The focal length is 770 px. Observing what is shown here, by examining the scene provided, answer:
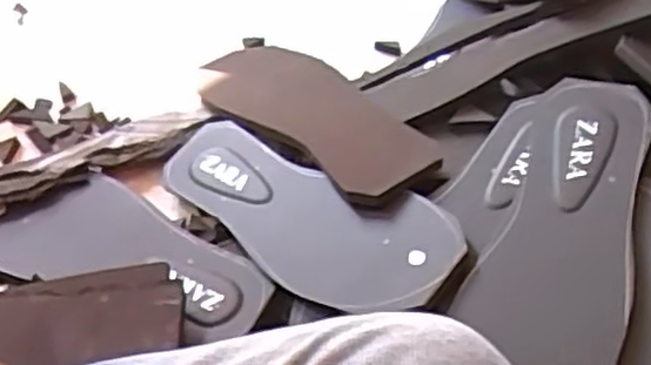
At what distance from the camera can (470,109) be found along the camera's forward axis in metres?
0.579

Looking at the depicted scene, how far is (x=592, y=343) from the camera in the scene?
437 millimetres

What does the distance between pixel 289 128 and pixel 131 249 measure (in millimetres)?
150

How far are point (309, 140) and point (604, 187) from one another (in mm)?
215

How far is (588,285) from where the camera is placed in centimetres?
45.8

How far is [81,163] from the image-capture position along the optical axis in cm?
60.5

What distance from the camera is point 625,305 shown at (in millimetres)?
443

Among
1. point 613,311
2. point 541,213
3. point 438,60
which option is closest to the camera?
point 613,311

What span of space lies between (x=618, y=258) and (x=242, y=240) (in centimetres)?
25.3

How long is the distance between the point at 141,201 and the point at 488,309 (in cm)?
27.4

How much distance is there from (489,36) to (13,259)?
0.398 m

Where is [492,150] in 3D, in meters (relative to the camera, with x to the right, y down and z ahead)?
(0.118, -0.022, 0.543)

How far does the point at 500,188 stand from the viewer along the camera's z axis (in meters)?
0.526

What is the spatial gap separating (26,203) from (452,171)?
326 millimetres

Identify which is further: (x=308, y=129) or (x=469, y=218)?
(x=308, y=129)

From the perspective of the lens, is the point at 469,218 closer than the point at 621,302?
No

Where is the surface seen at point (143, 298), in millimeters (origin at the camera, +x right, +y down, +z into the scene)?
(-118, 76, 500)

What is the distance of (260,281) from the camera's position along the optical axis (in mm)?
525

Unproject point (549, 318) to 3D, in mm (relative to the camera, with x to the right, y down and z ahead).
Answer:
(134, 82, 460)

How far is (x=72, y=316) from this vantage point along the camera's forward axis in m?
0.499

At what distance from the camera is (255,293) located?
0.517m

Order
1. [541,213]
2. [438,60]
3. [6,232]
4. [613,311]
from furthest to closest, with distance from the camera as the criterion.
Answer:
1. [438,60]
2. [6,232]
3. [541,213]
4. [613,311]

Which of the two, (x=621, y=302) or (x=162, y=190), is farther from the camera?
(x=162, y=190)
